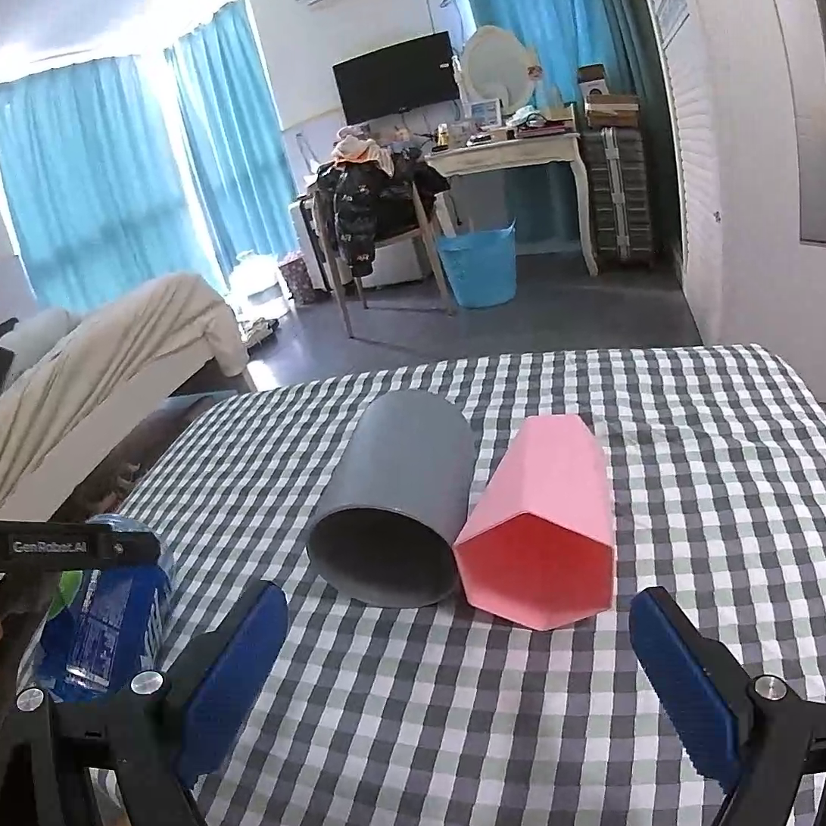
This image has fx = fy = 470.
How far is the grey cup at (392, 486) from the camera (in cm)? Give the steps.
Physical size ≈ 11.2 cm
Endpoints: (376, 604), (406, 390)
Size in pixels = √((406 − 376)² + (604 − 390)²) = 216 px
Depth = focal length × physical size ÷ size in pixels = 470 × 11.2 ÷ 216 = 24.4 cm
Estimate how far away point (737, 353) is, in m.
0.328
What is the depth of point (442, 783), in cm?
14.7
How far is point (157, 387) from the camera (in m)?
1.289
